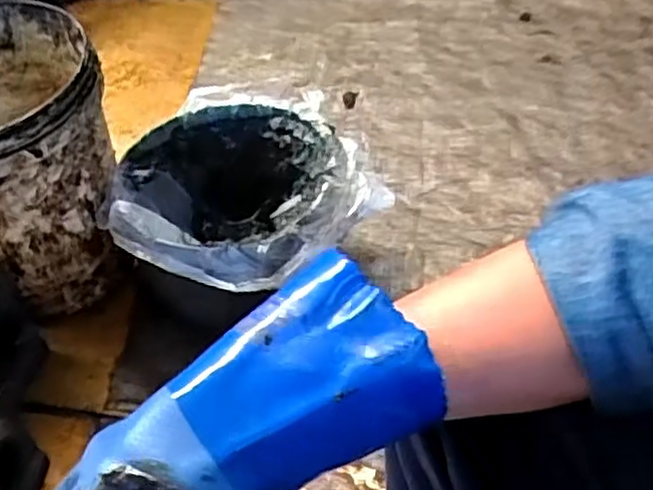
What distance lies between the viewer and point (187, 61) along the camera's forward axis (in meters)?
1.265

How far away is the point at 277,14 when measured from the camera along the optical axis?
4.180 feet

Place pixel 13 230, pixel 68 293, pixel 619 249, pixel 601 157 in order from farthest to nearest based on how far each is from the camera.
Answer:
pixel 601 157 → pixel 68 293 → pixel 13 230 → pixel 619 249

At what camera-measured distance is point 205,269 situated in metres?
0.830

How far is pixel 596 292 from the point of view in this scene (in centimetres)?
36.1

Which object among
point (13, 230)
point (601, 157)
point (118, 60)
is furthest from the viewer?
point (118, 60)

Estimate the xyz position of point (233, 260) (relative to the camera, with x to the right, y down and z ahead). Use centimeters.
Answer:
(-10.8, 1.8, 82.6)

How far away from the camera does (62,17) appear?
90.4 centimetres

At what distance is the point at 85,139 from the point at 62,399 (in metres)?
0.337

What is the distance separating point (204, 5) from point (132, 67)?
171mm

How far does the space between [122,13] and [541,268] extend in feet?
3.817

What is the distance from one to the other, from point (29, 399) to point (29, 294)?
13.8cm

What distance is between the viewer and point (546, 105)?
1.131 metres

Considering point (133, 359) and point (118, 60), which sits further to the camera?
point (118, 60)

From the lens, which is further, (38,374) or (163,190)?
(163,190)

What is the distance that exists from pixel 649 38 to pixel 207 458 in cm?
107.3

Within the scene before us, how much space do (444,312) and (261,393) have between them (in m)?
0.102

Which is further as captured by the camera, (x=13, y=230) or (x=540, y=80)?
(x=540, y=80)

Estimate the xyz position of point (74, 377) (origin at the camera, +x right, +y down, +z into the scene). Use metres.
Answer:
(-0.333, 0.175, 0.913)

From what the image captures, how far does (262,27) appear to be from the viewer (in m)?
1.276

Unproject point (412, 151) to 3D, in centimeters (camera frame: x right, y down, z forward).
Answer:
(12.2, -13.7, 111.7)

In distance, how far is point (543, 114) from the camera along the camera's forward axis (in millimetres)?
1122

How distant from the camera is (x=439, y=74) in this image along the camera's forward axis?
116.9cm
